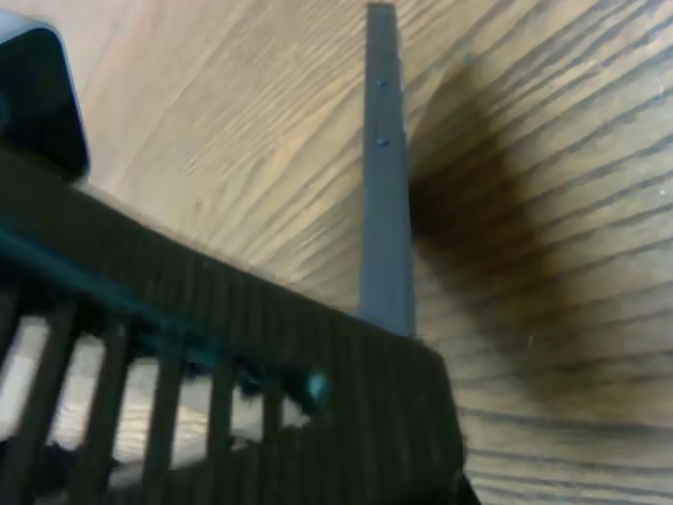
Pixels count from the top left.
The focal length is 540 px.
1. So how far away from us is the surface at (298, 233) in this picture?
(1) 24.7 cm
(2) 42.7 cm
1
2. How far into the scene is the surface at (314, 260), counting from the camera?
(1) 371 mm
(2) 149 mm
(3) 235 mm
3
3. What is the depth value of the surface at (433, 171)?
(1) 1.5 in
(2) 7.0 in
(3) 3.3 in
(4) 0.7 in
2
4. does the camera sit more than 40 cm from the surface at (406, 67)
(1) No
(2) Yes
1
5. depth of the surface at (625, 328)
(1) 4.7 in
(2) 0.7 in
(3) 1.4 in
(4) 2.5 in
1
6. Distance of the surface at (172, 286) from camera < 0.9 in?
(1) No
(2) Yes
1
